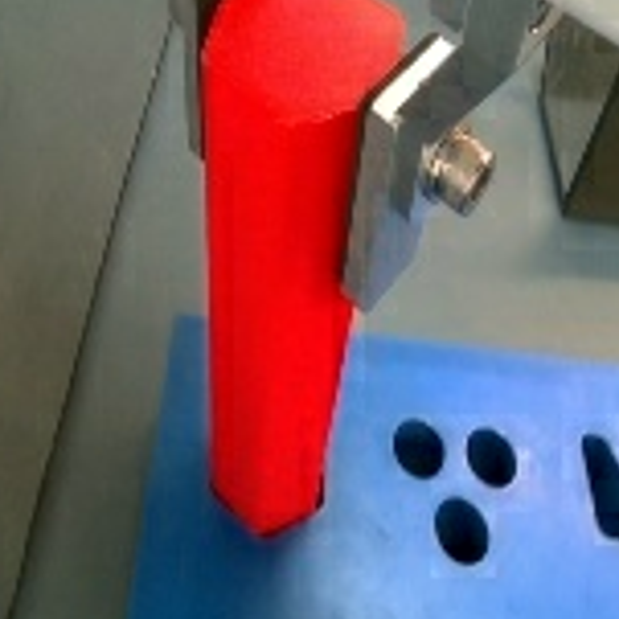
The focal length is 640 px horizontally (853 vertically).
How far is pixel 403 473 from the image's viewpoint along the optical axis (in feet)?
0.756

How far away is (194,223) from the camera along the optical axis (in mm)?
344

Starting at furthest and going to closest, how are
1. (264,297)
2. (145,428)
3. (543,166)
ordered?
(543,166) → (145,428) → (264,297)

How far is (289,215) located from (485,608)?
132mm

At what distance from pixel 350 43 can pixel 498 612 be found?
0.490 ft

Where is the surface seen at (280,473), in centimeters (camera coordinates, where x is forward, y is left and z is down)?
(18.9, 0.9, 3.6)

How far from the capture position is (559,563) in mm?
221

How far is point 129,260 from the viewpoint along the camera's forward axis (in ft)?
1.074

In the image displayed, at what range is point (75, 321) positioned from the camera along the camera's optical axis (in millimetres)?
294

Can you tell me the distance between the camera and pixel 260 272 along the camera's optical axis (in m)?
0.141

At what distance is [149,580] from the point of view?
0.201 m

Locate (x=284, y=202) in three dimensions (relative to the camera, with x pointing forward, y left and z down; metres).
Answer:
(0.130, 0.005, -0.016)

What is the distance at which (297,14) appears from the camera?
12.9 centimetres

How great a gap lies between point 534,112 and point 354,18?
12.73 inches

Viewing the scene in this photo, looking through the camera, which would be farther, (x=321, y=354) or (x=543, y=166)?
(x=543, y=166)

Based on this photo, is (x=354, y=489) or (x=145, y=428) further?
(x=145, y=428)

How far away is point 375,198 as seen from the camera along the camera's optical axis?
0.408 ft

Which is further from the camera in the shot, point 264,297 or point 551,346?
point 551,346

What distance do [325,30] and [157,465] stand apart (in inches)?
5.39

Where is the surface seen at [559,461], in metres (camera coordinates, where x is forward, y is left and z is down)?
(0.240, -0.090, 0.041)

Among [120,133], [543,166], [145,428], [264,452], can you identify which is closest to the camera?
[264,452]

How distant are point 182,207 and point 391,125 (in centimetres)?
25.3

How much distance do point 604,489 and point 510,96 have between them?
23.2 cm
